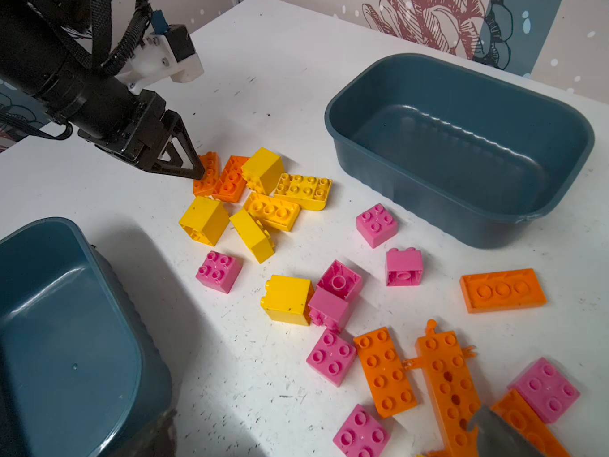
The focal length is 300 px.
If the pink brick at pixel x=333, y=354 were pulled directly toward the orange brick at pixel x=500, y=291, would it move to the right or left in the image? right
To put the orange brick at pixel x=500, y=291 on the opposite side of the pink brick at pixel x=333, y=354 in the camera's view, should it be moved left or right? left
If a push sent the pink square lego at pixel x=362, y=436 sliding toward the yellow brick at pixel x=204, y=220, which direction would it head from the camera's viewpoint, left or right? left
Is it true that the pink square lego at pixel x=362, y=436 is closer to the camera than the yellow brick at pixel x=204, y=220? yes
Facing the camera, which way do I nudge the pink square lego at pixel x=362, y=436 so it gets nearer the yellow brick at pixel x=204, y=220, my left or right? right
